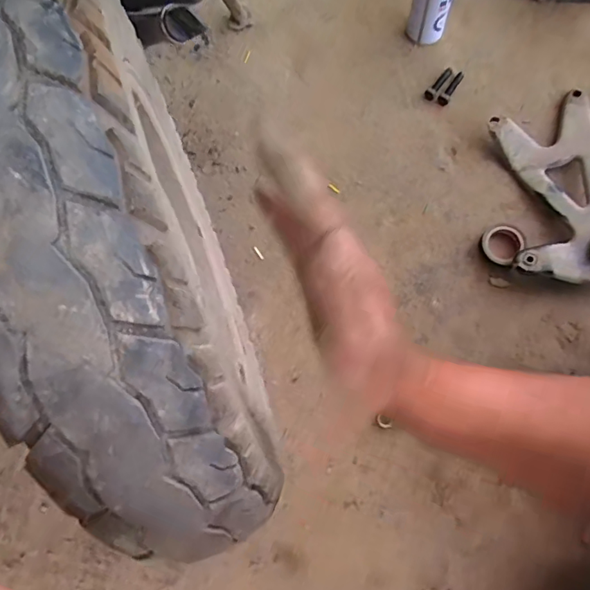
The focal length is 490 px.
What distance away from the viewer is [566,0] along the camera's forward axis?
694 millimetres

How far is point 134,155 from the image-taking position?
205 millimetres

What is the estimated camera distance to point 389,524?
53.3 cm

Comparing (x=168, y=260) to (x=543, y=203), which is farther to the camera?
(x=543, y=203)

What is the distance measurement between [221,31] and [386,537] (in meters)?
0.725

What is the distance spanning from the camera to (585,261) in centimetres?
56.0

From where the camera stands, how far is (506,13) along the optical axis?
2.201ft

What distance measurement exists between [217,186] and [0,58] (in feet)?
1.561

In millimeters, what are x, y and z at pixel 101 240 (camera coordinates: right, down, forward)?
(-71, -21, 187)

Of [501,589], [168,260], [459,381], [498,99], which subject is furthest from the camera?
[498,99]

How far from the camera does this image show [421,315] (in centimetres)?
59.2

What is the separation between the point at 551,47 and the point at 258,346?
0.605 meters

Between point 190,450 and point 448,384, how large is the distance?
0.516 feet

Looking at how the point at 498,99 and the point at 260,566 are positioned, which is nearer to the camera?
the point at 260,566

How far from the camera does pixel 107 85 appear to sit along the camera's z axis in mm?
207

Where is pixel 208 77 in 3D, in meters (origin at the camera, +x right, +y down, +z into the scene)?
(-0.126, -0.321, 0.719)

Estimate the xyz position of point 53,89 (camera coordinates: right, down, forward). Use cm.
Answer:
(-9.1, -7.8, 18.9)

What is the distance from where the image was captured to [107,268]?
187 millimetres

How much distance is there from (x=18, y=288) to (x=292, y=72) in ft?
2.040

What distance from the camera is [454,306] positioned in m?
0.594

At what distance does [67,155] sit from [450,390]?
0.234 meters

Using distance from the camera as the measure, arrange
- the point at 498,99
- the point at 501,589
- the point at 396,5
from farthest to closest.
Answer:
the point at 396,5, the point at 498,99, the point at 501,589

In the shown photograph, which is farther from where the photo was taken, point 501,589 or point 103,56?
point 501,589
